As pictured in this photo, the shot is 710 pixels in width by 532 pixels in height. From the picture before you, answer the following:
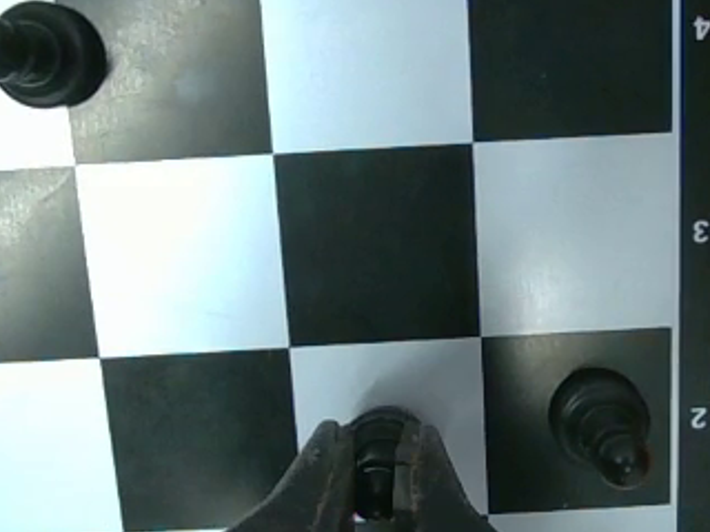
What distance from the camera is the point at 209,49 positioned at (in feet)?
0.493

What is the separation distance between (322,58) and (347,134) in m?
0.012

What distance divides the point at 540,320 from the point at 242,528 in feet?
0.237

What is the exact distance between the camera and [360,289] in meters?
0.155

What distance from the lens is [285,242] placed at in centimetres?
15.4

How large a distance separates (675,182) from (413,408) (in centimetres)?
5.6

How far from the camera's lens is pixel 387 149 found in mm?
151

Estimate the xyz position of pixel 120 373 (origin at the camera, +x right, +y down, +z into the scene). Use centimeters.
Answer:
(-3.8, 1.8, 16.0)

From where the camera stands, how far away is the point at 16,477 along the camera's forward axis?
164mm

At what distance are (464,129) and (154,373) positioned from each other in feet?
0.211

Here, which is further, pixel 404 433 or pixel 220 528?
pixel 220 528

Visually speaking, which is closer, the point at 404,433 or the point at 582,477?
the point at 404,433

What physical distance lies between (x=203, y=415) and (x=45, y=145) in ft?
0.164

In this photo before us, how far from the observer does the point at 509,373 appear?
0.156 m

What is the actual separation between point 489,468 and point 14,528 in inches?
3.23

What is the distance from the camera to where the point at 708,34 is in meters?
0.145

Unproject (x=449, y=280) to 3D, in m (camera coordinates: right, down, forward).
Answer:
(0.016, 0.002, 0.154)

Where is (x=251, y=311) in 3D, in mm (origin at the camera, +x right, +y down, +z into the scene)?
(-16, 8, 156)

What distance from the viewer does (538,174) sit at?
0.493 ft

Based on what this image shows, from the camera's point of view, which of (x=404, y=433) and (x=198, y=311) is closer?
(x=404, y=433)

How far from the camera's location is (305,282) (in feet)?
0.509
